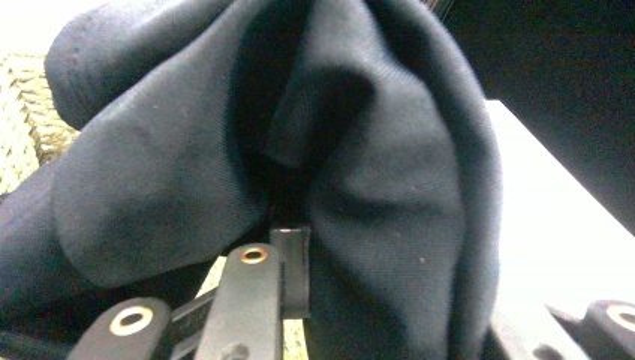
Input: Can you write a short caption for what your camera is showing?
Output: A close-up of dark blue fabric bunched up in front of a robot gripper.
Input: If you measured from the camera, would the spot at (306, 312) or the spot at (220, 50) be closer?
Output: The spot at (220, 50) is closest.
Input: At what distance from the camera does the spot at (444, 302) appear?
Output: It's 61 mm away.
Input: Not the pixel distance, the real one: how far is the navy cloth seen at (313, 173) from the spot at (267, 119)?
Output: Roughly 17 mm in a straight line.
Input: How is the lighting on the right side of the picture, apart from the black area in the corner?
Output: Very bright and overexposed.
Input: Distance from camera to the navy cloth seen at (313, 173): does it exceed 50 mm?
Output: Yep.
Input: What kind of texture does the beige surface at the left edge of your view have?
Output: It has a rough, woven texture, a bit like wicker or braided fibre.
